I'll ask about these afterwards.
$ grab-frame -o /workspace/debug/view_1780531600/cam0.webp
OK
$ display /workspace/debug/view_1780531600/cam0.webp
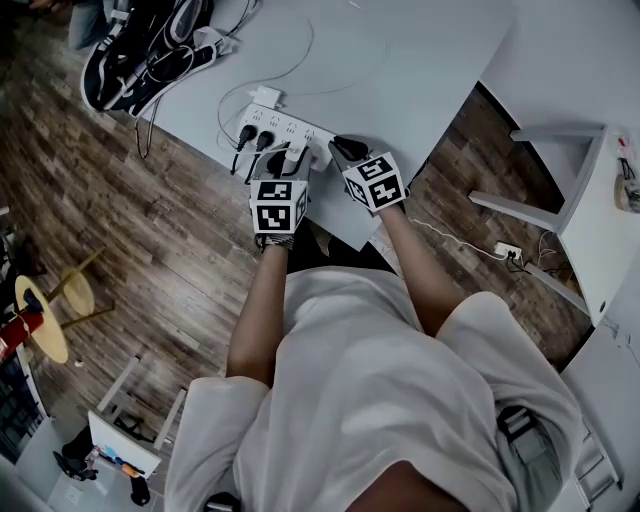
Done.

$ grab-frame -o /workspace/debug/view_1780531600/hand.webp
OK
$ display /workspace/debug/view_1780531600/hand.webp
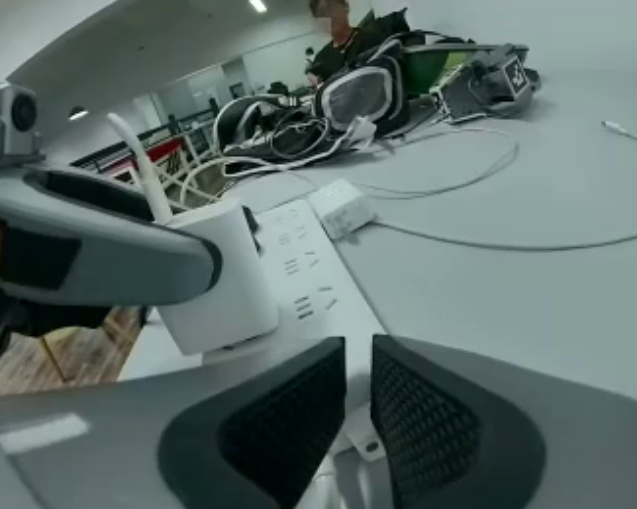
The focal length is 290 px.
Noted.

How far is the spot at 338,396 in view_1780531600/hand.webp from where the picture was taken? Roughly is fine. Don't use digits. eleven centimetres
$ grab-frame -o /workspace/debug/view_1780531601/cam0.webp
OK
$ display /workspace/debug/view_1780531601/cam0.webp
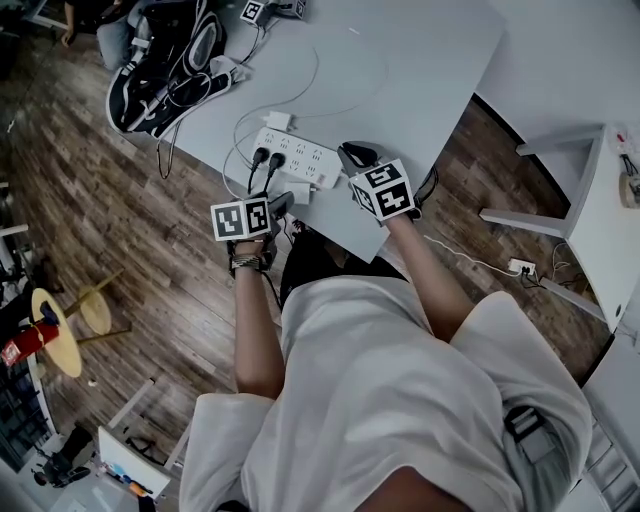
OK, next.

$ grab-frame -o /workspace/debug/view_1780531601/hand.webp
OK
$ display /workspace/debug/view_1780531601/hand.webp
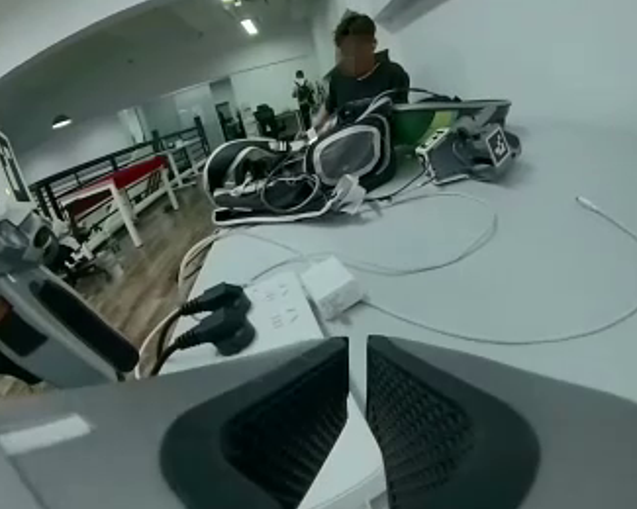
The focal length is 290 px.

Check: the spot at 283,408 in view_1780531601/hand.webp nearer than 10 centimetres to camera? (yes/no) yes
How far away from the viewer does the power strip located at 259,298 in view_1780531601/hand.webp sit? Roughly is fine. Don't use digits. thirty centimetres
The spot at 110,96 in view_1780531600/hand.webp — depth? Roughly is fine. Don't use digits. four hundred thirty-five centimetres
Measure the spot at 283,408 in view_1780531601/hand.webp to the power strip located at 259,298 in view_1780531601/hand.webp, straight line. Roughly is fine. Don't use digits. twenty-three centimetres
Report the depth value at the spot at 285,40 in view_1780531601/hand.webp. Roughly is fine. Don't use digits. four hundred sixteen centimetres
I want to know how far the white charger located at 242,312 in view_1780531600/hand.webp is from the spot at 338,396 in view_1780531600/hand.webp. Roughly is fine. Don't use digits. five centimetres
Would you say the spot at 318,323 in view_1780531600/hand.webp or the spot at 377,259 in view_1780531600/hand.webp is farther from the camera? the spot at 377,259 in view_1780531600/hand.webp
